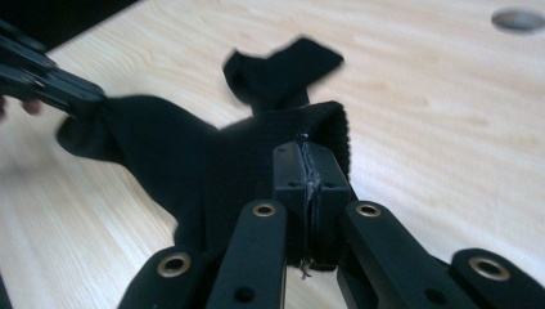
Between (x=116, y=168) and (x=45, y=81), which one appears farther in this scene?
(x=116, y=168)

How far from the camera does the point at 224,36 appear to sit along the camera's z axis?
1.287 feet

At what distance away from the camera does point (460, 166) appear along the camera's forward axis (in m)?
0.22

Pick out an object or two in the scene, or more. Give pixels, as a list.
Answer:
- cuff [321,125]

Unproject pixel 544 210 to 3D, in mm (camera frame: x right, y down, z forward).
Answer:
(183, 38, 187)

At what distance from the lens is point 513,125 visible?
9.02 inches

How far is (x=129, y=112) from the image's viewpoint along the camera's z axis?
0.23m

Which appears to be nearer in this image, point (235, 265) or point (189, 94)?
point (235, 265)

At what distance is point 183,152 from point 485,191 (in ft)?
0.75

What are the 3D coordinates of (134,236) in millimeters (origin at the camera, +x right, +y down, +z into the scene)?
(-113, 67, 228)

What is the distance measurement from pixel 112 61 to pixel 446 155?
43.7 centimetres

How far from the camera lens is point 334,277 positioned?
184mm

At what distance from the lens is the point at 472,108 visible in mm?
246

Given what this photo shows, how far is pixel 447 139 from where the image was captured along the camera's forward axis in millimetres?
232

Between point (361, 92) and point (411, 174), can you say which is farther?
point (361, 92)

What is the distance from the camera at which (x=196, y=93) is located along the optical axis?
1.071 ft

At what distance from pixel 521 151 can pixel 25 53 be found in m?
0.39
